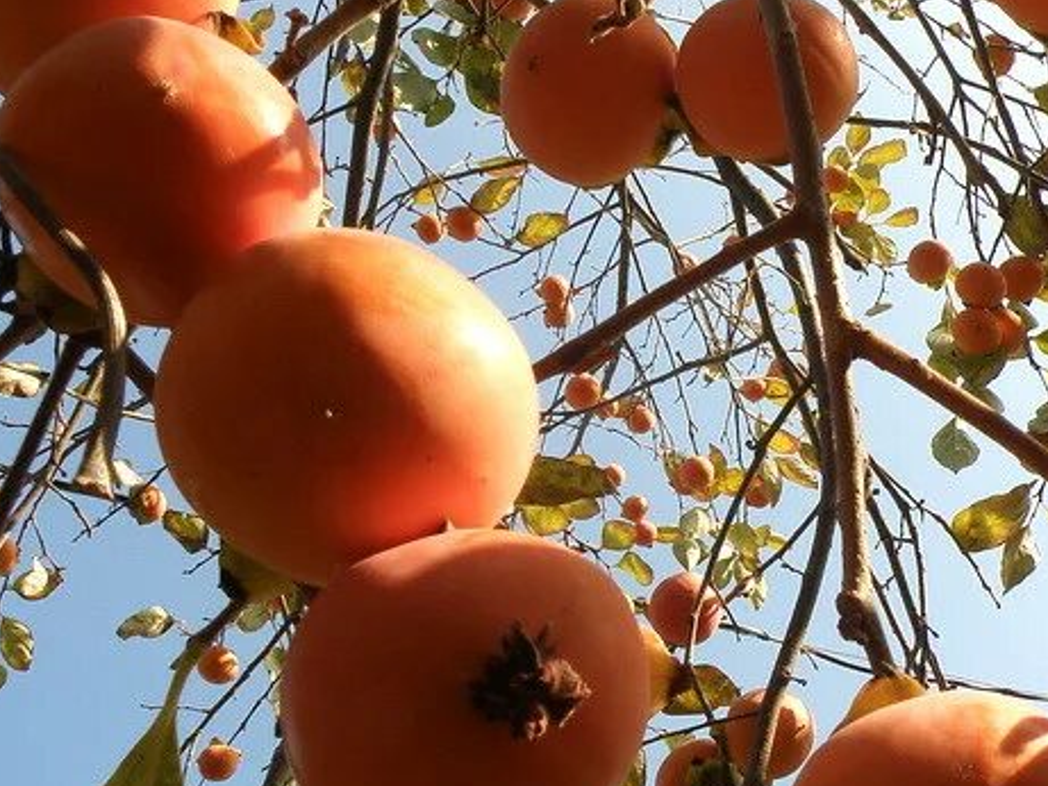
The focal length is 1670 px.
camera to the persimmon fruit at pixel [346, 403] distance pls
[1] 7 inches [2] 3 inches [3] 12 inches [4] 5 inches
3
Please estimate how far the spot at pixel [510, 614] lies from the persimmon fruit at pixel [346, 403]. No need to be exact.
2 inches
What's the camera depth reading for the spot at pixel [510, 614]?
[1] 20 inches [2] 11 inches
2
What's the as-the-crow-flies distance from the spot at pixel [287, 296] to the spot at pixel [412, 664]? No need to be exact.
3 inches
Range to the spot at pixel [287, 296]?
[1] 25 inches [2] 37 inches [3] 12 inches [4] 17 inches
3
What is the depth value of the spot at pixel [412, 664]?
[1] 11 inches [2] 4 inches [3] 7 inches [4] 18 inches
1
